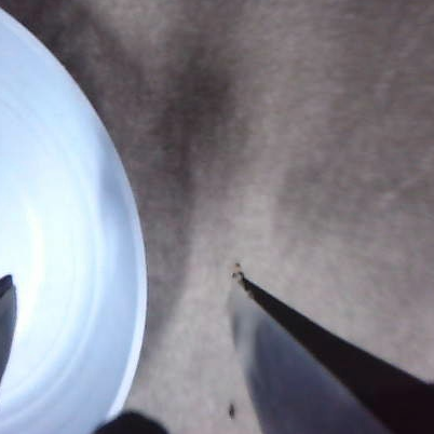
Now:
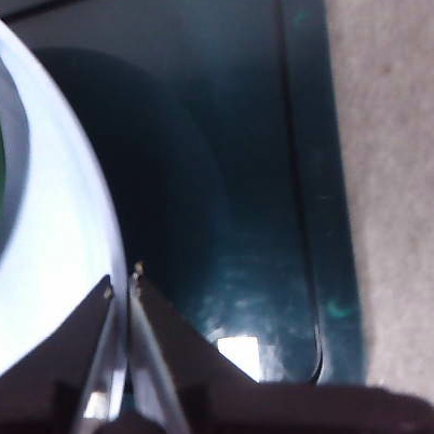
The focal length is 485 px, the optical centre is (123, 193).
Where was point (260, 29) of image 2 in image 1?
out of view
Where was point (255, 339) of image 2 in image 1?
out of view
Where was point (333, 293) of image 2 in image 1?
out of view
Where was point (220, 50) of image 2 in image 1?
out of view
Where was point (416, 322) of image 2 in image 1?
out of view
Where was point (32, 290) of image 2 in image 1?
out of view
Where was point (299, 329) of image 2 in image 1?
out of view
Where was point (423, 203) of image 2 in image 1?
out of view
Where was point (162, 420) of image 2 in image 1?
on the gripper
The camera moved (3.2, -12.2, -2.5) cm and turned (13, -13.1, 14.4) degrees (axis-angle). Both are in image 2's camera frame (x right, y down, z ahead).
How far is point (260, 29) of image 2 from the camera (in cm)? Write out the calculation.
In image 1: out of view, so can't triangulate
Depth by eye ~ 15.5 cm
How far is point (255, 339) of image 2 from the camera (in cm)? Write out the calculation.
In image 1: out of view, so can't triangulate
Depth by eye ~ 15.9 cm
